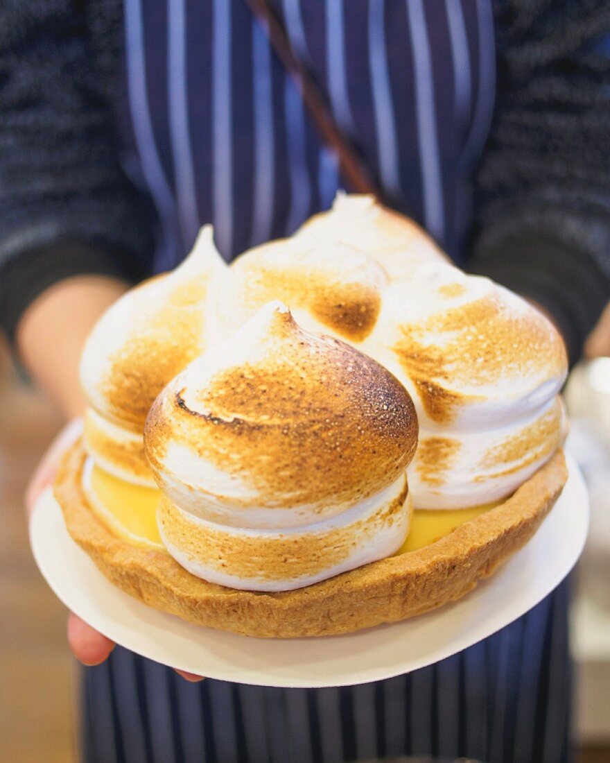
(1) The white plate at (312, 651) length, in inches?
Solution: 6
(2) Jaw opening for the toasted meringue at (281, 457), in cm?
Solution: 8
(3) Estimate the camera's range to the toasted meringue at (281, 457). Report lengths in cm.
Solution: 30
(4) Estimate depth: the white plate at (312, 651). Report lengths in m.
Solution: 0.33
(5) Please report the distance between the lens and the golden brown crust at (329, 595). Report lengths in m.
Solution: 0.32
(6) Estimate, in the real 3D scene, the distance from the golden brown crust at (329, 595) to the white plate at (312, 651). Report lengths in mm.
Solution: 24
